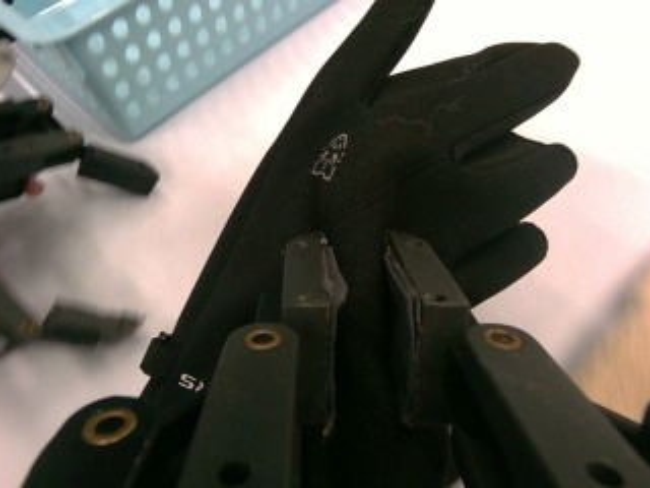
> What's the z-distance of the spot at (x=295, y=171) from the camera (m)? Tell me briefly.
The spot at (x=295, y=171) appears at a camera distance of 0.099 m.
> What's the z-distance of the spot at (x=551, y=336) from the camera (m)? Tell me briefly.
The spot at (x=551, y=336) appears at a camera distance of 0.204 m.
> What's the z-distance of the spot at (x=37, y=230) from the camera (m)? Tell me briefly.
The spot at (x=37, y=230) appears at a camera distance of 0.252 m.
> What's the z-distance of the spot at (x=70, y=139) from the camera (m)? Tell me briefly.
The spot at (x=70, y=139) appears at a camera distance of 0.224 m.
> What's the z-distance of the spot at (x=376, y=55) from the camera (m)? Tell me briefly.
The spot at (x=376, y=55) appears at a camera distance of 0.102 m.
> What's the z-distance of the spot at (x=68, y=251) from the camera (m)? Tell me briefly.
The spot at (x=68, y=251) appears at a camera distance of 0.245 m.
